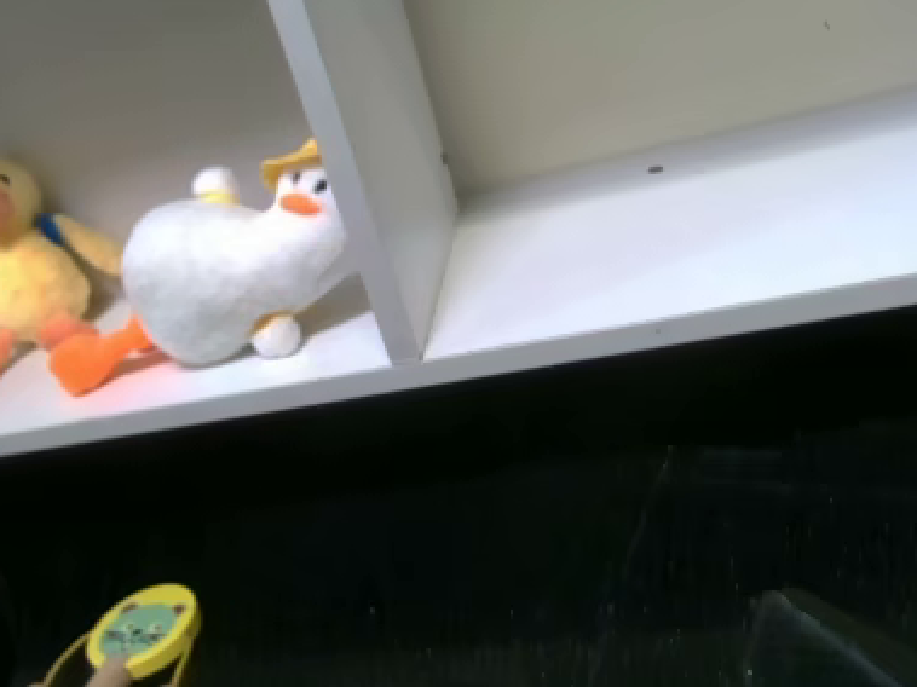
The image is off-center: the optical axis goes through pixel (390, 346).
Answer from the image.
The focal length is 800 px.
In the camera's frame, with x right, y down, z forward, what is the (x, y, z) position of the yellow duck in m?
(-0.214, -0.044, 0.451)

How would the fingertips need to move, in m along the camera axes x right, y down, z forward, to reach the rattle? Give x, y, z.
(-0.107, 0.094, 0.243)

